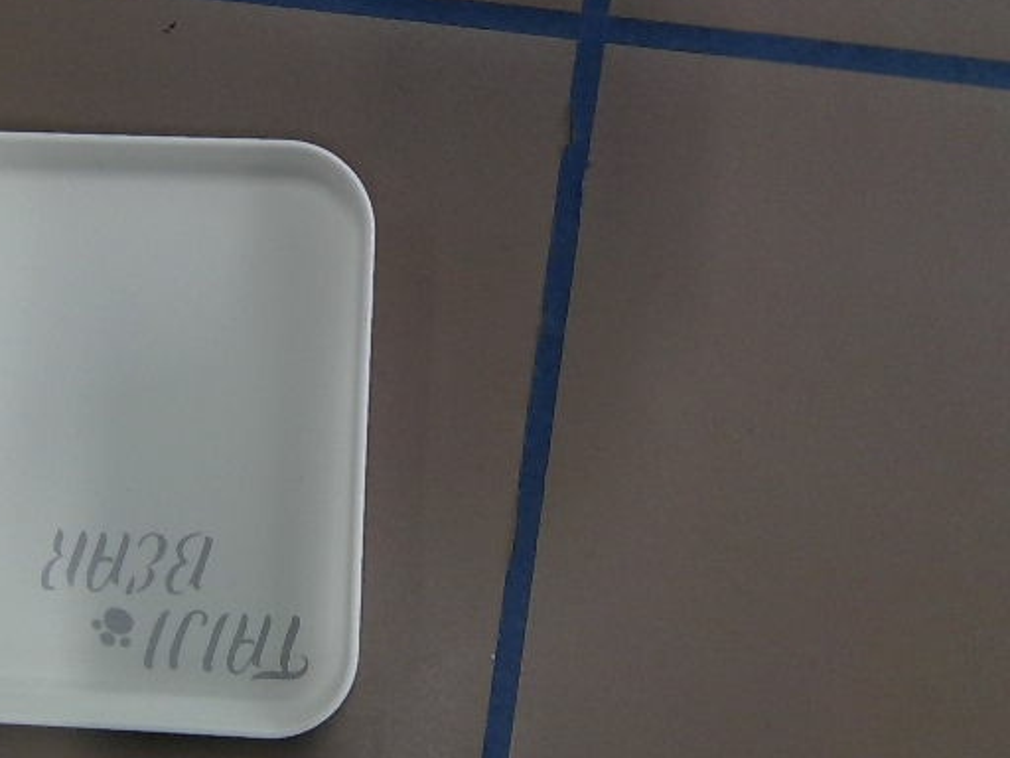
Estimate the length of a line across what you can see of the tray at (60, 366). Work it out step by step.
Physical size ≈ 22.4 cm
Edge pixels: (45, 723), (62, 135)
Apparent size = √((62 - 45)² + (723 - 135)²) = 588 px
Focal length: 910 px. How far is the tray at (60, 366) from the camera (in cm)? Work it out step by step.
Distance = focal length · physical size / apparent size = 910 · 22.4 / 588 = 34.7 cm
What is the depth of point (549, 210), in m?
0.344
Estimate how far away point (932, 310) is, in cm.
34.1
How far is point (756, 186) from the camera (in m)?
0.342
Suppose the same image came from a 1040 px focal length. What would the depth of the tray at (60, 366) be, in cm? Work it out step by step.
Distance = focal length · physical size / apparent size = 1040 · 22.4 / 588 = 39.6 cm
